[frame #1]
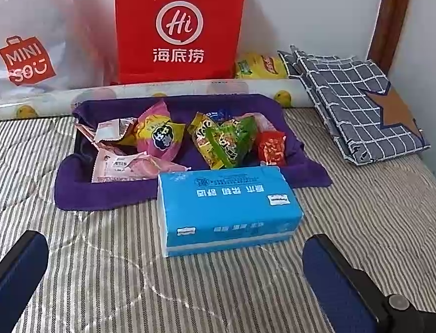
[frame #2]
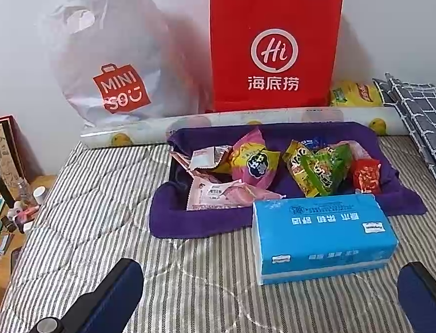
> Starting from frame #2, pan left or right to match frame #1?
Right.
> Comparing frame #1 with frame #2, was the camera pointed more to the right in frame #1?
Yes.
